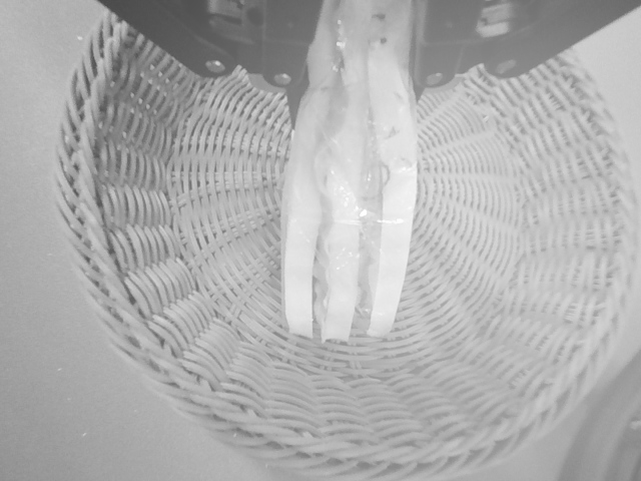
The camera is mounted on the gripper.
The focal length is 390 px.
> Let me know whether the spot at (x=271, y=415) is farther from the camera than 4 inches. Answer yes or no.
yes
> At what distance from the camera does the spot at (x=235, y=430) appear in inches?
6 inches
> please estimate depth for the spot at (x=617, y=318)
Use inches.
8 inches
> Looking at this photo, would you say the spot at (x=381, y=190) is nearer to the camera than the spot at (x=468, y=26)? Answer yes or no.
no
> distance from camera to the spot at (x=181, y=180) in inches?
8 inches
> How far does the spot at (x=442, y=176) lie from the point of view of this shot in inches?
9 inches
